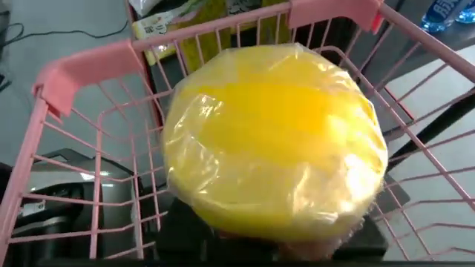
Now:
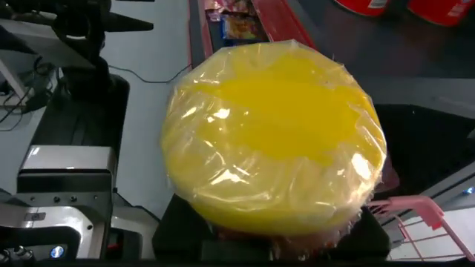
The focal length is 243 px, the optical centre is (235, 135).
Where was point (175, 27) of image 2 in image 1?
out of view
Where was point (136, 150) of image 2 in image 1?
[100, 112]
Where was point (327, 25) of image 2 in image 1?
out of view
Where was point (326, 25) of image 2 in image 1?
out of view
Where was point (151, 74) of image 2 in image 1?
[98, 30]
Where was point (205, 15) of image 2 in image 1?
out of view
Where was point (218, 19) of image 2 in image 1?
out of view
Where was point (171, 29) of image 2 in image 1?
out of view
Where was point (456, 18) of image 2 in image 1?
out of view
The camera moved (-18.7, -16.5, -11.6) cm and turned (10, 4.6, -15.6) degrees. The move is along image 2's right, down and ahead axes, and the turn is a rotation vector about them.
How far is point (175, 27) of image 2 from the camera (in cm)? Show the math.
In image 1: out of view, so can't triangulate
Depth by eye ≈ 178.0 cm
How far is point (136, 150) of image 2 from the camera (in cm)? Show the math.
In image 1: (100, 112)
Lens distortion: small
With the camera's turn undone = (100, 112) rotated by (-10, -4.6, 15.6) degrees = (82, 115)
Parallax in x = 82 − 136 = -54 px
Pixels from centre = 82 − 235 = -153 px
Depth = (focal length × move right − pixels from centre × move ahead) ÷ parallax = (243 × (-18.7) − (-153) × (-11.6)) ÷ (-54) = (-4544.1 − 1774.8) ÷ (-54) = -6318.9 ÷ (-54) = 117.0 cm
